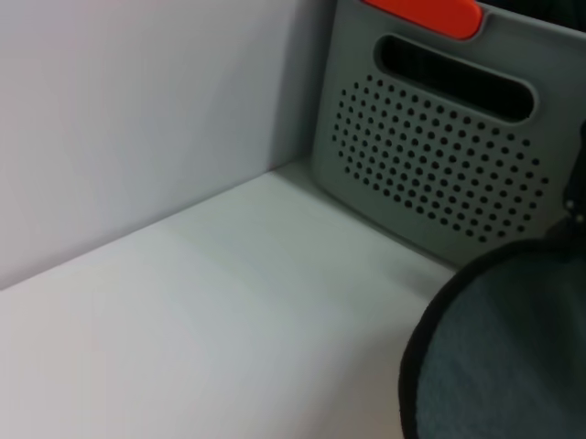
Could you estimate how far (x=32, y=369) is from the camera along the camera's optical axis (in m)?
0.30

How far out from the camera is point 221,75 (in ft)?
1.31

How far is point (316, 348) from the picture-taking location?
342 millimetres

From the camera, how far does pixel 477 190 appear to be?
1.292ft

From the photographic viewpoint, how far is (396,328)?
0.37m

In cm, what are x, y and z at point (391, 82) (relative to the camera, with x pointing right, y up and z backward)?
(7.4, 10.0, -39.9)

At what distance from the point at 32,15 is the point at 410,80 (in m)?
0.24

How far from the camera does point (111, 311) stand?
338 mm

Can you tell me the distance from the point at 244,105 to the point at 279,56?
0.157 feet

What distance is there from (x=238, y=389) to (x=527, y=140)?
0.24 meters

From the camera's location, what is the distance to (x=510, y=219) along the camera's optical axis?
390 mm

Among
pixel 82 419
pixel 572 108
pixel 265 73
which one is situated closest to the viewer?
pixel 82 419

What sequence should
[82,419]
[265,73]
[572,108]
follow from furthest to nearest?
[265,73] > [572,108] > [82,419]

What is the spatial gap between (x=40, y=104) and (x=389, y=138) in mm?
239

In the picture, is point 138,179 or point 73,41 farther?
point 138,179

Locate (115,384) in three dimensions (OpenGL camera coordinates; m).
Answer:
(-0.090, -0.086, -0.296)

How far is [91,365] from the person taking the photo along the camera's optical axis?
30.4 centimetres

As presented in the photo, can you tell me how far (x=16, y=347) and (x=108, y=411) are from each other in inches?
2.62

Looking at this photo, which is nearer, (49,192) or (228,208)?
(49,192)

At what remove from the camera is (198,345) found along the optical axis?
1.077 ft

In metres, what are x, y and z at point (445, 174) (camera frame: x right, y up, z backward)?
(0.114, 0.035, -0.403)

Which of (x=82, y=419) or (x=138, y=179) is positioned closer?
(x=82, y=419)

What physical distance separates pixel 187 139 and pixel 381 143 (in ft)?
0.48
